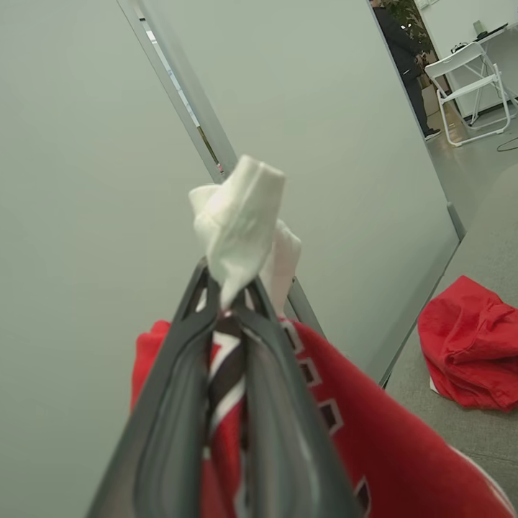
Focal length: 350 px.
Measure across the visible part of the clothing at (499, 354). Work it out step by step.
Actual span ~ 13.3 cm
Edge pixels: (482, 408), (515, 309)
Span in the image = sqrt((515 - 482)**2 + (408 - 309)**2) = 104 px
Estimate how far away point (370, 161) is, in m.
1.091
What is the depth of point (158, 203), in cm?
62.6
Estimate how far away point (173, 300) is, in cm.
61.2
